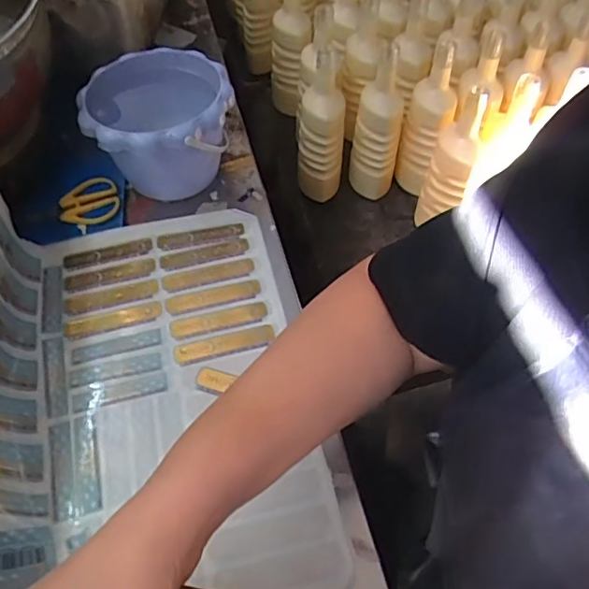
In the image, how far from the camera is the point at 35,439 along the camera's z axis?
47.6 centimetres

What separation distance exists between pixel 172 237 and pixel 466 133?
0.446 m

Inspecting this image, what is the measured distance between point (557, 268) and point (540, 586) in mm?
153

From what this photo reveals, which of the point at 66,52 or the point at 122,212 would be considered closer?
the point at 122,212

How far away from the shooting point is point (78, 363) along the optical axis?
0.522 meters

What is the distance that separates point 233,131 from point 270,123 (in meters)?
0.455

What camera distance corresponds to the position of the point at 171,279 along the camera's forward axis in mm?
575

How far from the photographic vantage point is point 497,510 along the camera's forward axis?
291 mm

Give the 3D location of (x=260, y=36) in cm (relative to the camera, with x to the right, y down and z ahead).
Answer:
(-7.3, -55.4, 121.4)

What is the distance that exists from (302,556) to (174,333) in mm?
230

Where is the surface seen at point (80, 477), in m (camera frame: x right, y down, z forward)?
(-0.173, 0.148, 0.458)

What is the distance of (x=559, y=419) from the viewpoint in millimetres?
260

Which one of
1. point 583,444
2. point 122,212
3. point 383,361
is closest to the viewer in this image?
point 583,444

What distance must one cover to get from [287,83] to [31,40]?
636 mm

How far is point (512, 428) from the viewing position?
0.946 ft

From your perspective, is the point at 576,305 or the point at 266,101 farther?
the point at 266,101

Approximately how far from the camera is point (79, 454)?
1.538 ft

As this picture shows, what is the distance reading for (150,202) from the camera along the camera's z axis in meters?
0.653

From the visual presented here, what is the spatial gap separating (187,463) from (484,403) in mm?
164

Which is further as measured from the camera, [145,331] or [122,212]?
[122,212]

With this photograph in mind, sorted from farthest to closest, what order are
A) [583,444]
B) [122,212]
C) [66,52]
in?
[66,52]
[122,212]
[583,444]

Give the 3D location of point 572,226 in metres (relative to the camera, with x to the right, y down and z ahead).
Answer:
(0.130, -0.032, 0.264)

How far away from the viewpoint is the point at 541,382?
27.7 cm
